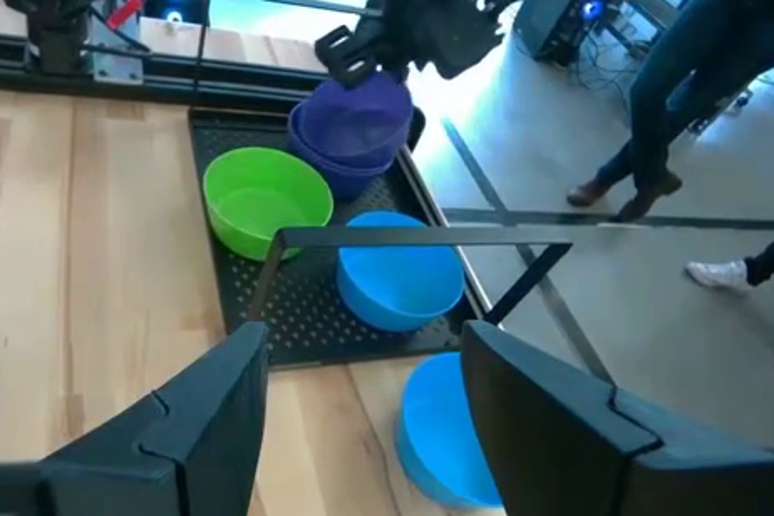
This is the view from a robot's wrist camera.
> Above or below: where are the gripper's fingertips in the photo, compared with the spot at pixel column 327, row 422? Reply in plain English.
The gripper's fingertips appear above the spot at pixel column 327, row 422 in the photo.
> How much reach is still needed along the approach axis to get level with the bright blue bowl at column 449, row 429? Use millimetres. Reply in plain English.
In the gripper's forward direction, the gap from the tips to the bright blue bowl at column 449, row 429 measures 268 millimetres.
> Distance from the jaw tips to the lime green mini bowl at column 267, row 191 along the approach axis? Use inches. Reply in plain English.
The axial distance from the jaws to the lime green mini bowl at column 267, row 191 is 17.2 inches.
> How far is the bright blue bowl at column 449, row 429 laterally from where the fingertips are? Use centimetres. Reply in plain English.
Measured left/right from the fingertips, the bright blue bowl at column 449, row 429 sits 8.9 centimetres to the right.
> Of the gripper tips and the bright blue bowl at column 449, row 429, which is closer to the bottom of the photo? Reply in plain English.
The bright blue bowl at column 449, row 429 is closer to the bottom edge than the gripper tips.
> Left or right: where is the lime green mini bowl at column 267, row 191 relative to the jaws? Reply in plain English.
From the hand's current position, the lime green mini bowl at column 267, row 191 is to the left.
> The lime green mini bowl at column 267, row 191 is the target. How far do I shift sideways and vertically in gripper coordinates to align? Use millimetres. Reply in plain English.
The sideways and vertical offset from the gripper's axis to the lime green mini bowl at column 267, row 191 is 70 millimetres to the left and 73 millimetres down.
